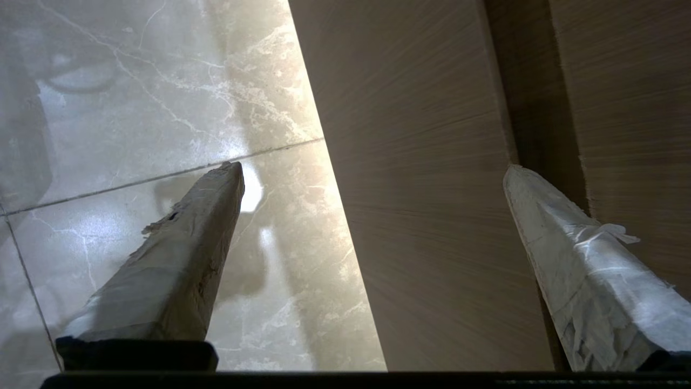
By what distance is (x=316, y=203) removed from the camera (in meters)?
0.605

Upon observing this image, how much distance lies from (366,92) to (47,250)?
0.503m

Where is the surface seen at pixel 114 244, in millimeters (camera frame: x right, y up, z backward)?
(-340, -71, -505)

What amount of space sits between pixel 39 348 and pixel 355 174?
1.666ft

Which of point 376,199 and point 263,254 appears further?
point 263,254

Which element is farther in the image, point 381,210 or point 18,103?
point 18,103

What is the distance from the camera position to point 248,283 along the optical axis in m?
0.563

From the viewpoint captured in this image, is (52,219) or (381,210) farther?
(52,219)

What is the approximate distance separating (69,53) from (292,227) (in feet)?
1.346

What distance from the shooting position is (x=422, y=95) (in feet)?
0.706

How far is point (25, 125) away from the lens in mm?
475

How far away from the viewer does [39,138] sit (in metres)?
0.480

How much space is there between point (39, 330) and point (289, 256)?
355 mm

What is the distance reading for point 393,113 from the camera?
251 mm

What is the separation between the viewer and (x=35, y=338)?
1.560 ft

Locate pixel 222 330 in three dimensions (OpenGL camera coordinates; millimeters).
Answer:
(-198, -215, -551)

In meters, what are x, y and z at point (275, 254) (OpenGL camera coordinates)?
(-0.120, -0.098, -0.579)

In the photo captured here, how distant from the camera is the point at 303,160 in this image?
1.969 feet

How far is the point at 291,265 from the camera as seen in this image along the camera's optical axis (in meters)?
0.587

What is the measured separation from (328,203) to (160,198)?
26.5cm

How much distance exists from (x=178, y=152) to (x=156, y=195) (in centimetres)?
7.3
